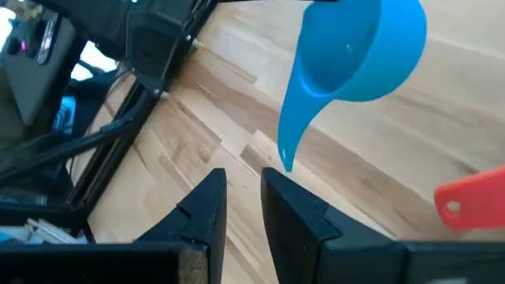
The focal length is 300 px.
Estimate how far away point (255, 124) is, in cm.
40.9
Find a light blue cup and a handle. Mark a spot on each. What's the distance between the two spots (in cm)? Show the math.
Light blue cup: pixel (364, 31), depth ~ 17.0 cm
Handle: pixel (471, 198), depth ~ 21.0 cm
Difference in the image plane ~ 14.1 cm
Depth difference = 21.0 - 17.0 = 4.0 cm
Total distance = sqrt(difference in the image plane**2 + depth difference**2) = sqrt(14.1**2 + 4.0**2) = 14.7 cm
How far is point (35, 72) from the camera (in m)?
0.862
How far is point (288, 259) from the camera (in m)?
0.079
